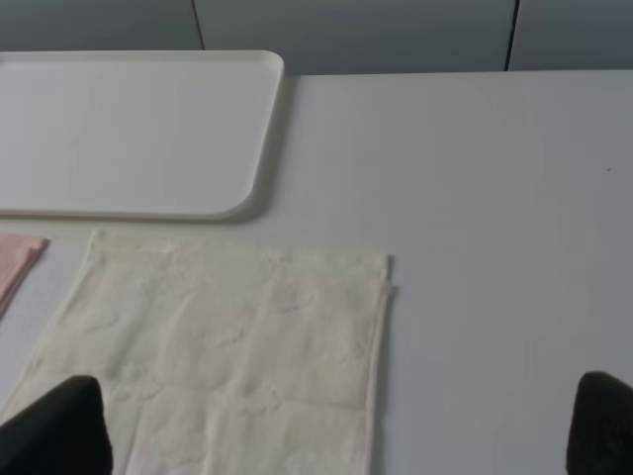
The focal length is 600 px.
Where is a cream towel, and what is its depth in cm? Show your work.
Position in the image: (227, 346)
Endpoints: (37, 345), (376, 376)
Span in the image = √((376 - 37)² + (376 - 345)²) = 340 px
True span ≈ 24.0 cm
Depth = focal length × true span / span in the image = 600 × 24.0 / 340 = 42.4 cm
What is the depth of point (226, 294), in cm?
45.2
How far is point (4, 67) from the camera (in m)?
0.646
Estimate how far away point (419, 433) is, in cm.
37.9
